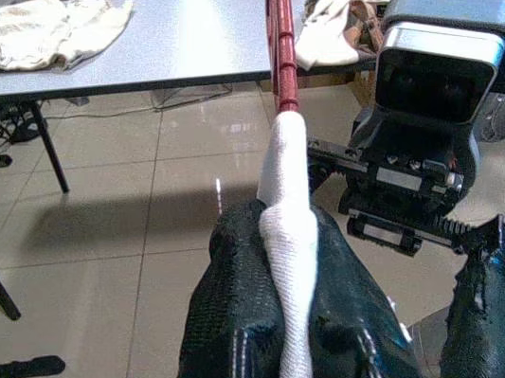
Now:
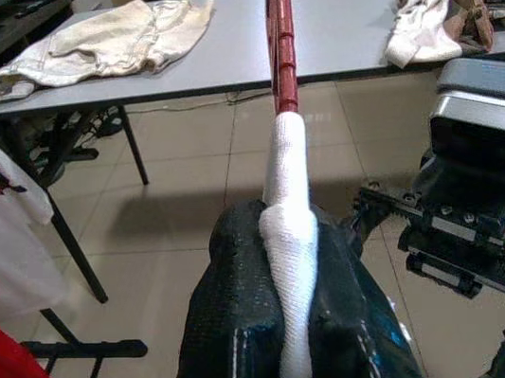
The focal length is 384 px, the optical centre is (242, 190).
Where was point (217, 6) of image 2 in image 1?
[137, 7]
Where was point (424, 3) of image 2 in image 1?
[327, 13]
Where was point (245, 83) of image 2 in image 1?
[160, 81]
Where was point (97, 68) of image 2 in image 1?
[0, 62]
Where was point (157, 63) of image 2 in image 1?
[69, 59]
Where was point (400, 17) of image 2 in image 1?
[306, 25]
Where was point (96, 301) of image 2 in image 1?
[6, 319]
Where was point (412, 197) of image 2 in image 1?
moved
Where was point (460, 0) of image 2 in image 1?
[357, 13]
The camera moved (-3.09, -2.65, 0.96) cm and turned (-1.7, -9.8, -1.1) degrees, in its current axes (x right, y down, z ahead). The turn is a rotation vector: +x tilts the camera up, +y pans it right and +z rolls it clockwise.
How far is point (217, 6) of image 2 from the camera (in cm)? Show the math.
In image 1: (137, 7)
Lens distortion: small
Corrected for the turn = (137, 7) rotated by (1.7, 9.8, 1.1) degrees = (208, -3)
Shift in x = 208 - 217 = -9 px, too small to triangulate
Estimated depth ≈ 102.4 cm
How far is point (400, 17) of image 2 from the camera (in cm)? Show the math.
In image 1: (306, 25)
Lens distortion: small
Corrected for the turn = (306, 25) rotated by (1.7, 9.8, 1.1) degrees = (381, 5)
Shift in x = 381 - 400 = -19 px
Pixels from centre = 381 - 242 = 139 px
Depth = (focal length · move right - pixels from centre · move ahead) / shift = (384 · (-3.09) - 139 · 0.96) / (-19) = (-1186.56 - 133.44) / (-19) = -1320 / (-19) = 69.5 cm
